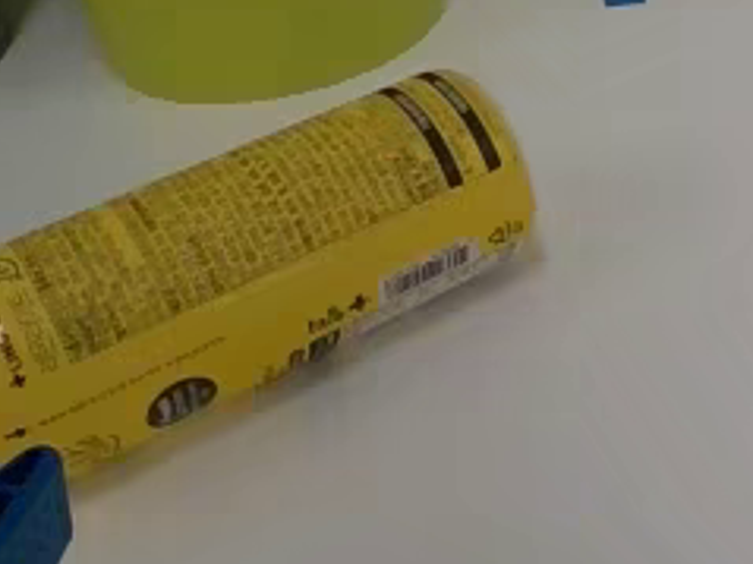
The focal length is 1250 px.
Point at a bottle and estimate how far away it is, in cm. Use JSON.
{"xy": [89, 338], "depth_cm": 30.4}
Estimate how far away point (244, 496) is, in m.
0.318
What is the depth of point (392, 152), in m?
0.347
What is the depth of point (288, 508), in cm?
31.3
